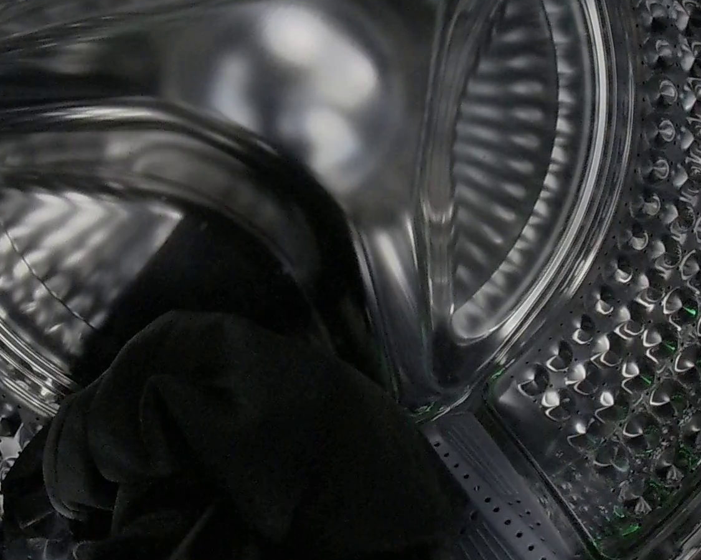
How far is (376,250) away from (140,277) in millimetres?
124

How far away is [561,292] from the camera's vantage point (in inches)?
9.67

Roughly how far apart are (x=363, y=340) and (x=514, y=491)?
13.6cm

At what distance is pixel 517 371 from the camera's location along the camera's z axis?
10.12 inches

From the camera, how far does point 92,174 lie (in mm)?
113

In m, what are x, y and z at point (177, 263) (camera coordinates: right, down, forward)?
(-0.085, -0.008, 0.145)

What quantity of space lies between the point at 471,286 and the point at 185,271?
189 millimetres

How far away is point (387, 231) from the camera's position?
169 mm

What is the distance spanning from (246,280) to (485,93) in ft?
0.552

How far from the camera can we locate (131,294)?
143 millimetres

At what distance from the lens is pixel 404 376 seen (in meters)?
0.225

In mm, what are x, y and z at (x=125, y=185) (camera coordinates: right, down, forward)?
(-101, -45, 122)

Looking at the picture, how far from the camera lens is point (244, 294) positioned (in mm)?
160

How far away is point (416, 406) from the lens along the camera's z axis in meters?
0.247

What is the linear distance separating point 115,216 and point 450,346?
23.5 cm

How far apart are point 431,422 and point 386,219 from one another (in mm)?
166

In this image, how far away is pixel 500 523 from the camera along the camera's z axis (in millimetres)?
153

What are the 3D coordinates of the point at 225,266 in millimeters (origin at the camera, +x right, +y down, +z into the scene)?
(-62, -7, 153)
